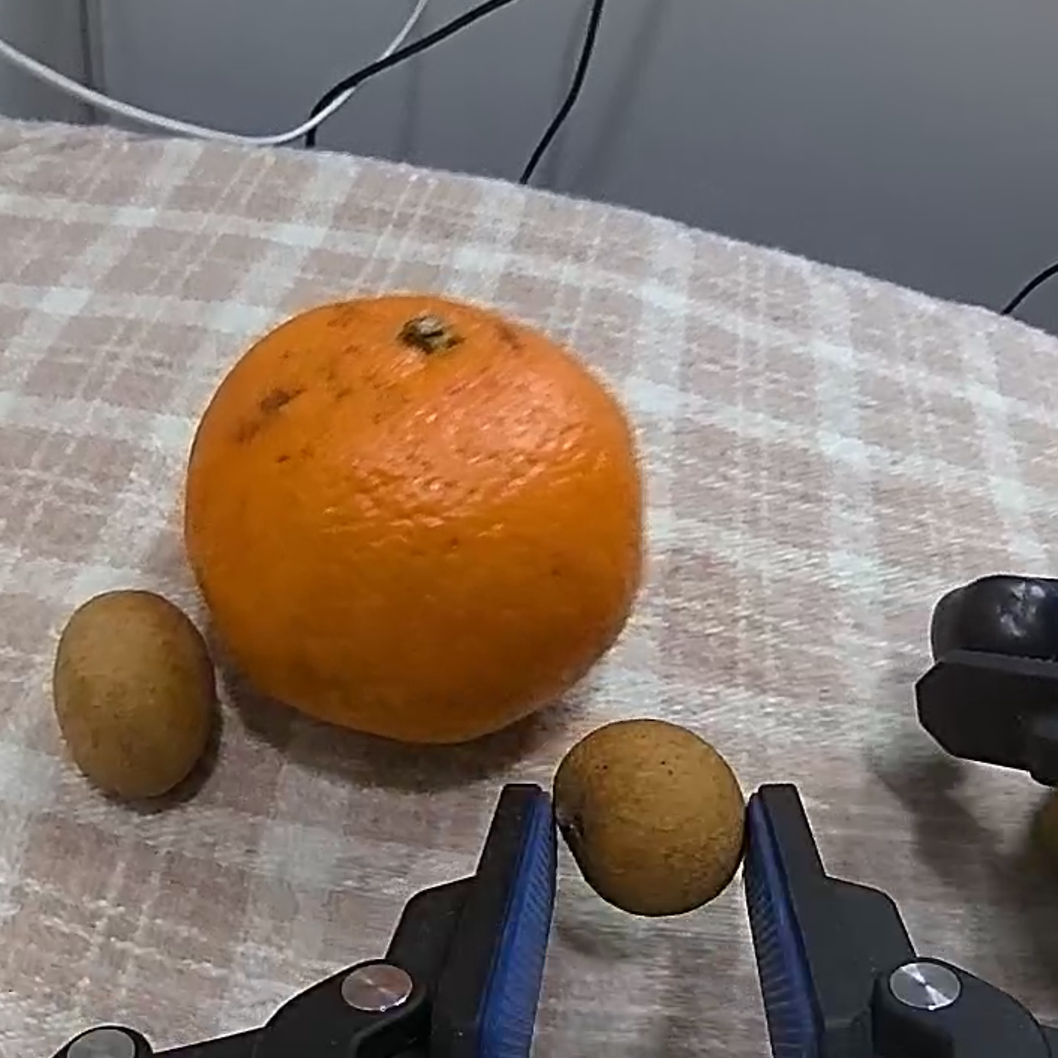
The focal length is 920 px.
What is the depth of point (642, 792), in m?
0.113
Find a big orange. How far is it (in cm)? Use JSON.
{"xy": [412, 517], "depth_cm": 11.3}
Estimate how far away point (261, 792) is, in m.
0.135
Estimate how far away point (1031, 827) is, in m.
0.168
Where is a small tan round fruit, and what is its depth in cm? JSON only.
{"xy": [649, 817], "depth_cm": 11.1}
